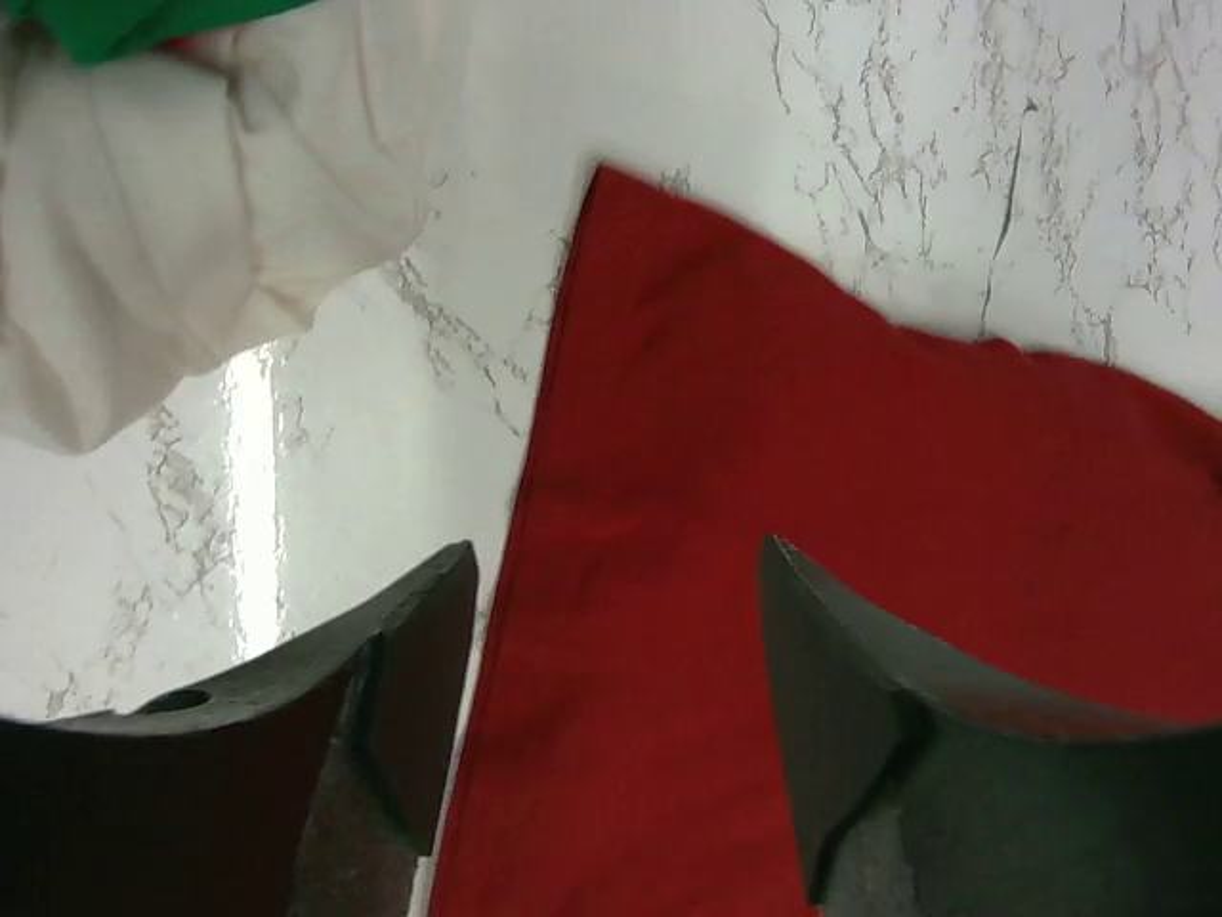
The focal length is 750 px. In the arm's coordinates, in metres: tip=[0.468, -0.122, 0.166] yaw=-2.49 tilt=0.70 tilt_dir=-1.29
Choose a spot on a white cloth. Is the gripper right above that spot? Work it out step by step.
White cloth: pixel (188, 205)
Spot straight below the gripper: (507, 426)
Offset right in the image ≈ -0.075 m
Offset up in the image ≈ 0.068 m
Image right, in the arm's axes = (cos(yaw), sin(yaw)) = (cos(-2.49), sin(-2.49)) = (-0.795, -0.606)
Image up, in the arm's axes = (-sin(yaw), cos(yaw)) = (0.606, -0.795)
Move = offset right × image right + offset up × image up = -0.075 × (-0.795, -0.606) + 0.068 × (0.606, -0.795) = (0.101, -0.009) m
New position = tip + move = (0.468, -0.122) + (0.101, -0.009) = (0.569, -0.131) m
Length of the move = √(0.101² + (-0.009)²) = 0.101 m
Lined up (within 0.02 m)? 0.101 ≥ 0.02, so no
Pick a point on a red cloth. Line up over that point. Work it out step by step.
Red cloth: pixel (1020, 501)
Spot straight below the gripper: (507, 426)
Offset right in the image ≈ 0.238 m
Offset up in the image ≈ -0.049 m
Image right, in the arm's axes = (cos(yaw), sin(yaw)) = (cos(-2.49), sin(-2.49)) = (-0.795, -0.606)
Image up, in the arm's axes = (-sin(yaw), cos(yaw)) = (0.606, -0.795)
Move = offset right × image right + offset up × image up = 0.238 × (-0.795, -0.606) + (-0.049) × (0.606, -0.795) = (-0.219, -0.105) m
New position = tip + move = (0.468, -0.122) + (-0.219, -0.105) = (0.249, -0.227) m
Length of the move = √((-0.219)² + (-0.105)²) = 0.243 m
Lined up before moving (within 0.02 m)? 0.243 ≥ 0.02, so no
